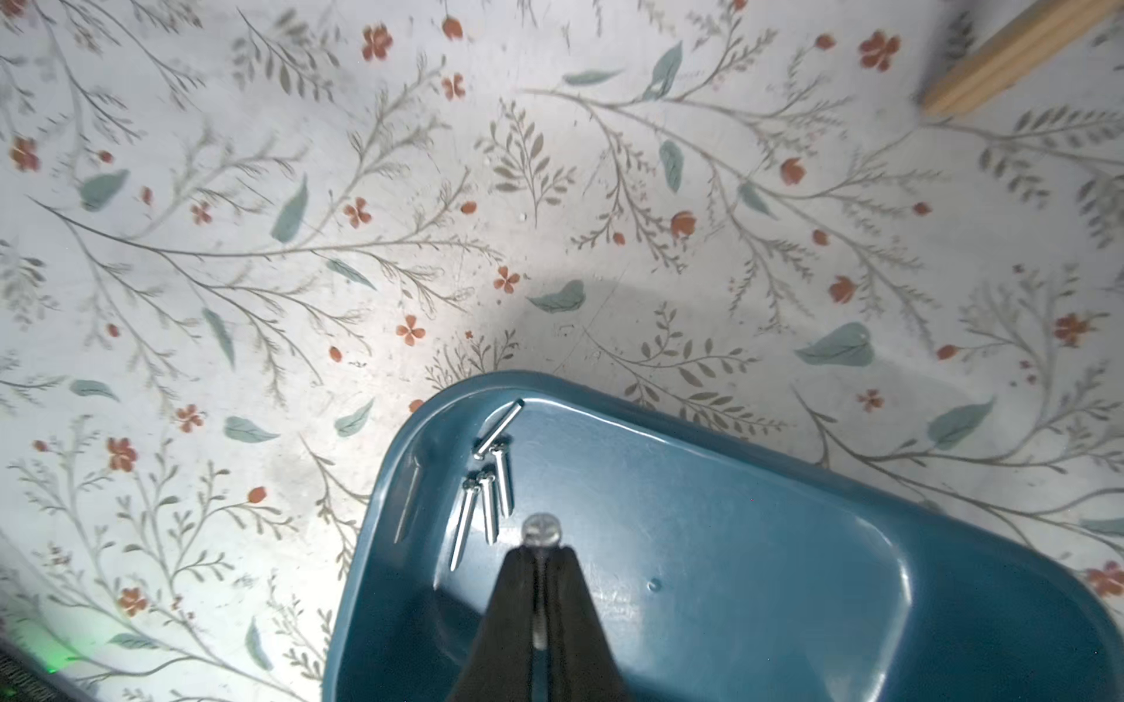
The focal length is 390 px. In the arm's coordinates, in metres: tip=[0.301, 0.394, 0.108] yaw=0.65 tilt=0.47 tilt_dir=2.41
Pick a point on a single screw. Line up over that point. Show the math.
Single screw: at (541, 528)
Where the gripper would land: (568, 456)
Offset right in the image ≈ -0.003 m
Offset up in the image ≈ 0.008 m (measured parallel to the ground, though from here the point appears below the landing spot)
Image right, in the arm's axes = (cos(yaw), sin(yaw)) = (cos(0.65), sin(0.65)) = (0.796, 0.605)
Image up, in the arm's axes = (-sin(yaw), cos(yaw)) = (-0.605, 0.796)
Move = offset right · image right + offset up · image up = -0.003 · (0.796, 0.605) + 0.008 · (-0.605, 0.796) = (-0.007, 0.005) m
Target = tip + move = (0.301, 0.394) + (-0.007, 0.005) = (0.294, 0.399) m
Length of the move = √((-0.007)² + 0.005²) = 0.009 m
Already lined up (within 0.02 m)? 0.009 < 0.02, so yes
